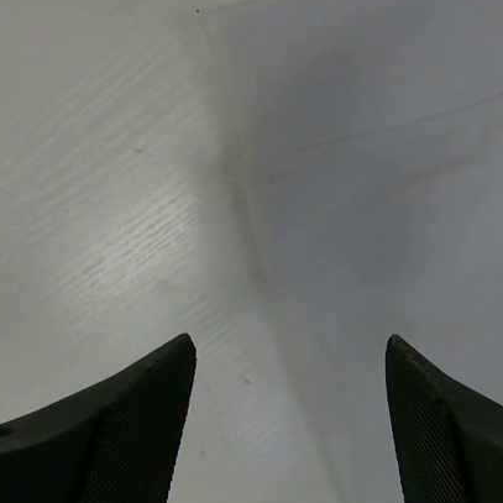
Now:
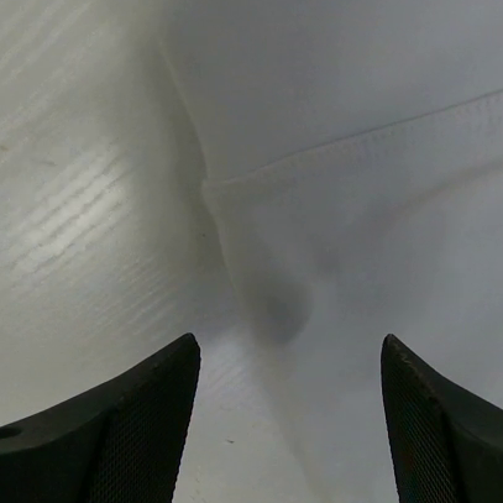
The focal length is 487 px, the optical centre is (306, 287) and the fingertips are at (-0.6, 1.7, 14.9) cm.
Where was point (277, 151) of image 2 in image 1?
[292, 145]
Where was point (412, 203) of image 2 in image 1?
[389, 191]
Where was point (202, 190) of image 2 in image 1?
[237, 170]
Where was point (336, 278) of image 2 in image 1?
[334, 250]
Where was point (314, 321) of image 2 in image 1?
[317, 285]
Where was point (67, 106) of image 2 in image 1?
[154, 112]
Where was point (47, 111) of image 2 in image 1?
[141, 115]
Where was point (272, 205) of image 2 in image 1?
[287, 186]
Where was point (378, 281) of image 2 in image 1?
[366, 255]
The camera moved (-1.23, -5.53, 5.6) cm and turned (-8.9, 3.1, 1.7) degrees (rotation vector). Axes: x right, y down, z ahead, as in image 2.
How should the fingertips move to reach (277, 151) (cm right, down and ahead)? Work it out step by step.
In image 1: (292, 145)
Lens distortion: small
With the camera's turn undone = (292, 145) rotated by (8.9, -3.1, -1.7) degrees = (258, 59)
Shift in y = 59 - 151 = -92 px
Pixels from centre = 59 - 287 = -228 px
Depth = (focal length · move down - pixels from centre · move ahead) / shift = (487 · (-5.53) - (-228) · 5.6) / (-92) = (-2693.11 - (-1276.8)) / (-92) = -1416.31 / (-92) = 15.4 cm
Right of the camera = (x - centre x) · depth / focal length = (277 - 306) · 15.4 / 487 = -0.9 cm
Down from the camera = (y - centre y) · depth / focal length = (151 - 287) · 15.4 / 487 = -4.3 cm
From the fingertips = (right, down, depth) - fingertips = (-0.9, -4.3, 15.4) - (-0.6, 1.7, 14.9) = (-0.3, -6.0, 0.5) cm
Between the fingers? no
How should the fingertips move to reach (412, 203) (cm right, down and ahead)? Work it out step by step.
In image 1: (389, 191)
Lens distortion: small
With the camera's turn undone = (389, 191) rotated by (8.9, -3.1, -1.7) degrees = (361, 108)
Shift in y = 108 - 203 = -95 px
Pixels from centre = 108 - 287 = -179 px
Depth = (focal length · move down - pixels from centre · move ahead) / shift = (487 · (-5.53) - (-179) · 5.6) / (-95) = (-2693.11 - (-1002.4)) / (-95) = -1690.71 / (-95) = 17.8 cm
Right of the camera = (x - centre x) · depth / focal length = (412 - 306) · 17.8 / 487 = 3.9 cm
Down from the camera = (y - centre y) · depth / focal length = (203 - 287) · 17.8 / 487 = -3.1 cm
From the fingertips = (right, down, depth) - fingertips = (3.9, -3.1, 17.8) - (-0.6, 1.7, 14.9) = (4.5, -4.8, 2.9) cm
Between the fingers? no
